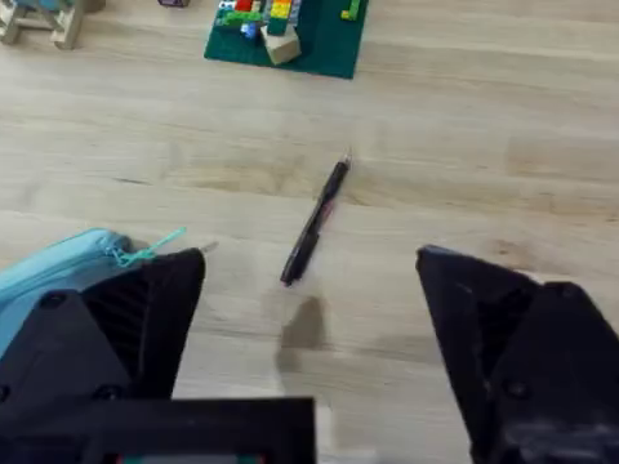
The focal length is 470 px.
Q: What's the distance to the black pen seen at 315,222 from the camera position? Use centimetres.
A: Around 44.1 centimetres.
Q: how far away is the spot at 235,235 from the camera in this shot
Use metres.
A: Around 0.448 metres.
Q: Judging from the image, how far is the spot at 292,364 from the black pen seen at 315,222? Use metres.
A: Around 0.129 metres.
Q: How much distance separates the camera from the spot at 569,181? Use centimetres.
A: Around 44.4 centimetres.
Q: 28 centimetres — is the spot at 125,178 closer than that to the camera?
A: No.
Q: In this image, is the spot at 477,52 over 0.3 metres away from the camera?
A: Yes.
